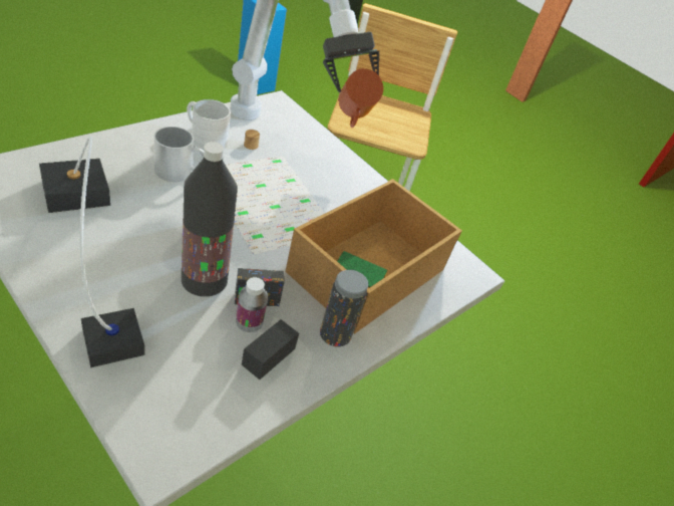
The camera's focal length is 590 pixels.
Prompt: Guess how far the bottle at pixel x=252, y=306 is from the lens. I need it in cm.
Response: 105 centimetres

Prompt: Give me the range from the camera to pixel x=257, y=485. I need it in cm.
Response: 185 centimetres

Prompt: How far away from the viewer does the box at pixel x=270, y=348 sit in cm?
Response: 102 centimetres

